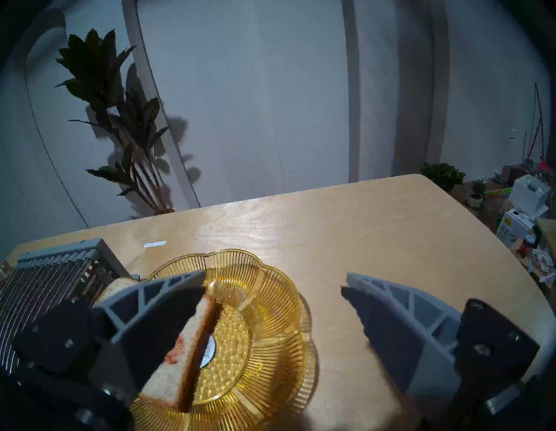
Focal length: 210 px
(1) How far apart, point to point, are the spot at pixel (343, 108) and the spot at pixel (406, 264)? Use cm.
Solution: 138.4 centimetres
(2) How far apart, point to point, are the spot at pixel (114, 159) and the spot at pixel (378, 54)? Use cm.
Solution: 207.6 centimetres
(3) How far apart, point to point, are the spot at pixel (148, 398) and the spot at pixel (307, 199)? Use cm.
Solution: 35.2 centimetres
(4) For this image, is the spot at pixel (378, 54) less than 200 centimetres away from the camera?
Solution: Yes
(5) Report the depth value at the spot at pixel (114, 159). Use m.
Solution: 1.436 metres
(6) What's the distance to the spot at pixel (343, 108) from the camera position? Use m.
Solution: 1.351 metres
